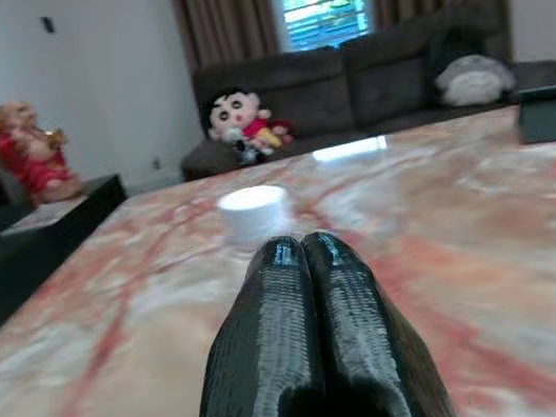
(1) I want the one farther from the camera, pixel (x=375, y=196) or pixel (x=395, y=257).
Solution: Pixel (x=375, y=196)
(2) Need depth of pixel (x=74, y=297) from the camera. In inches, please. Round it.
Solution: 19 inches
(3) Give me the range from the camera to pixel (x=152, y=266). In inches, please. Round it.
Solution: 20 inches
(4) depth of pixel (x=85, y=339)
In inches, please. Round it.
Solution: 15 inches
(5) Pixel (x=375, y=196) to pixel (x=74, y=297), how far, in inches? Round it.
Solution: 15 inches
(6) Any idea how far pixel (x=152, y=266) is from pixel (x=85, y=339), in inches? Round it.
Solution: 5 inches
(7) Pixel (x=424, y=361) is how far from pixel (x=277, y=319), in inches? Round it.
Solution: 1 inch
